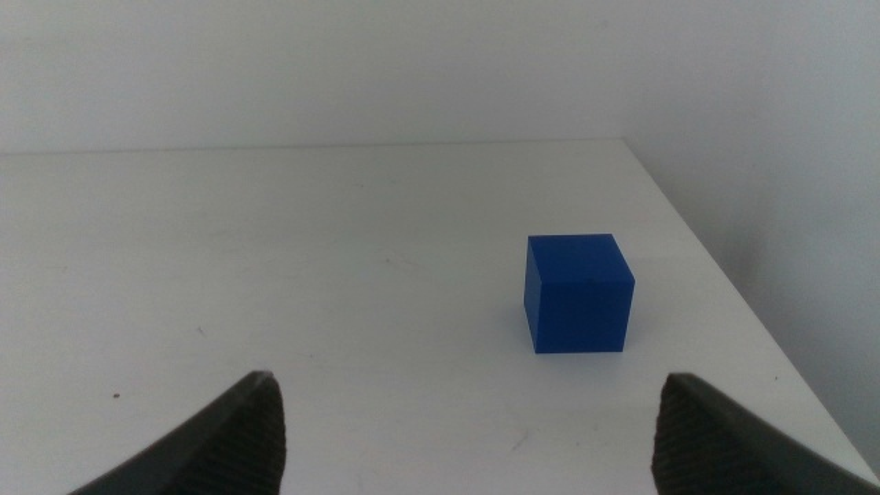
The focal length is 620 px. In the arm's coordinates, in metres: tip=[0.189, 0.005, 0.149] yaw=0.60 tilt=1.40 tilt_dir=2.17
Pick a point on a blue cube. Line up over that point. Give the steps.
Blue cube: pixel (579, 275)
Where the gripper would land: below the image
Offset right in the image ≈ 0.071 m
Offset up in the image ≈ 0.202 m
Image right, in the arm's axes = (cos(yaw), sin(yaw)) = (cos(0.60), sin(0.60)) = (0.825, 0.565)
Image up, in the arm's axes = (-sin(yaw), cos(yaw)) = (-0.565, 0.825)
Move = offset right × image right + offset up × image up = 0.071 × (0.825, 0.565) + 0.202 × (-0.565, 0.825) = (-0.056, 0.207) m
Target = tip + move = (0.189, 0.005) + (-0.056, 0.207) = (0.133, 0.212) m
Distance to move = √((-0.056)² + 0.207²) = 0.214 m
Lined up before the move (within 0.02 m)? 0.214 ≥ 0.02, so no
